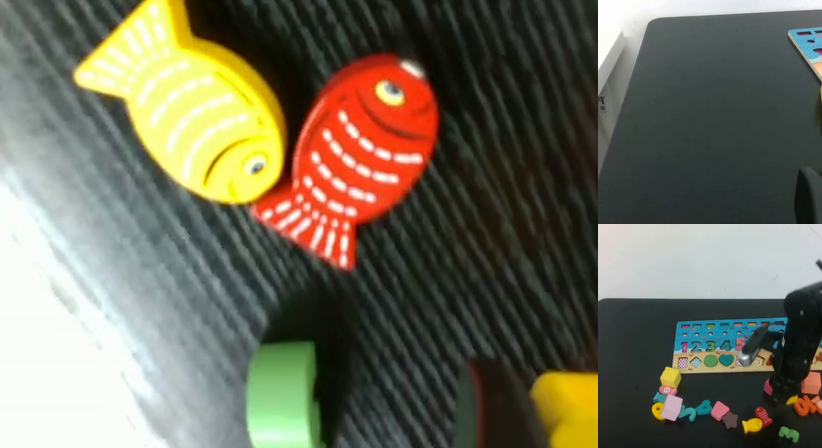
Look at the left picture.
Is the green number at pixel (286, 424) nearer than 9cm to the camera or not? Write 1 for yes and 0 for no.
0
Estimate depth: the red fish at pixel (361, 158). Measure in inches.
6.2in
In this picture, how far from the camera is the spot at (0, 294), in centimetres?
18.6cm
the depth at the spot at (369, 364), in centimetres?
18.9cm
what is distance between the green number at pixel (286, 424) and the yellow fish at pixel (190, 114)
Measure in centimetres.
6.6cm
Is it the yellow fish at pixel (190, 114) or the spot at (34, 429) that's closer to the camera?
the yellow fish at pixel (190, 114)
